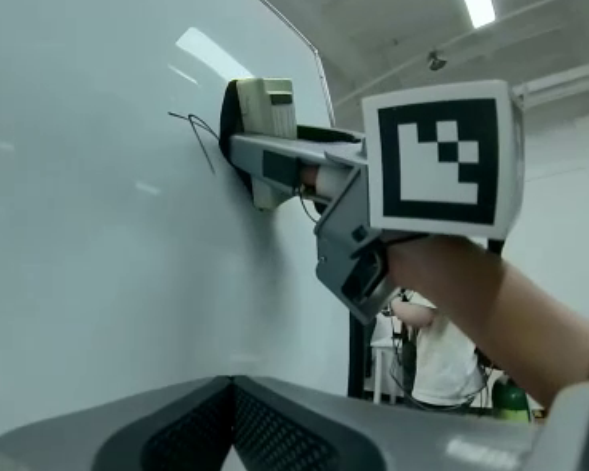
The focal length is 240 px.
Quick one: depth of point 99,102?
about 0.118 metres
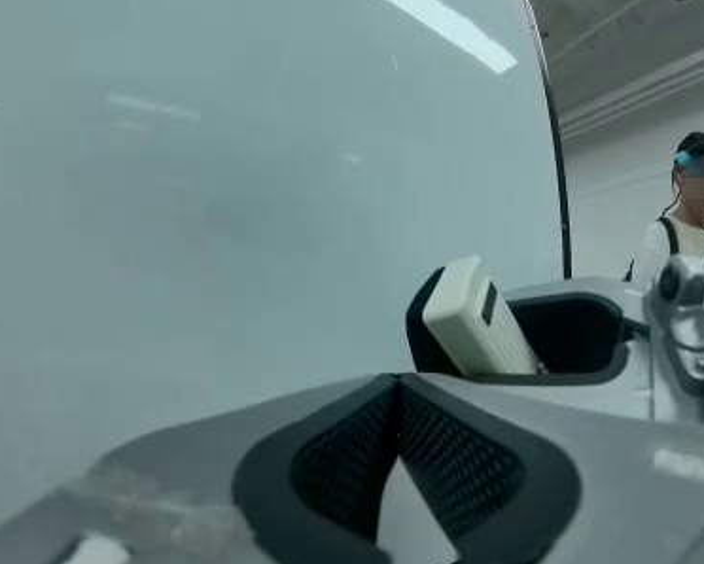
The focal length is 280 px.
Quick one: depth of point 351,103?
about 0.208 metres
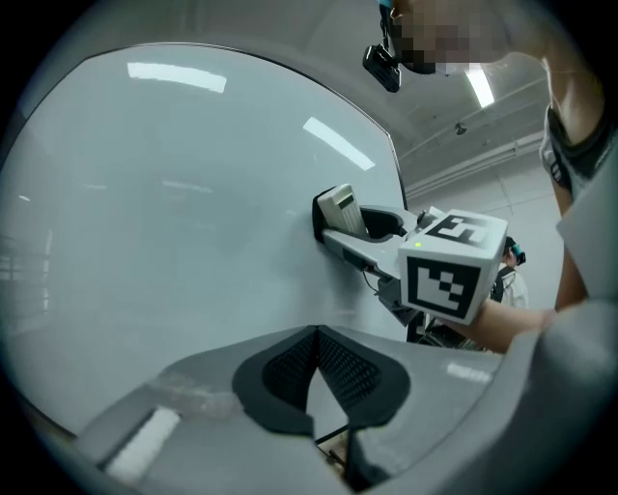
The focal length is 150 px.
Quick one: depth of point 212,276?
about 0.141 metres
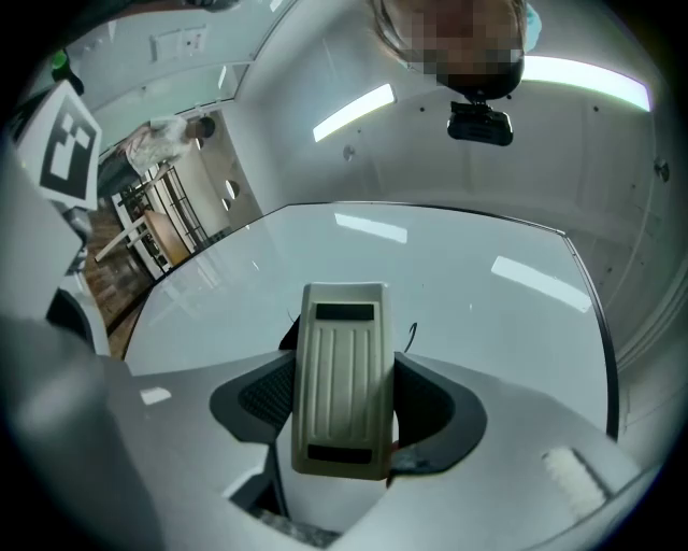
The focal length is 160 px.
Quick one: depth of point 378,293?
about 0.105 metres
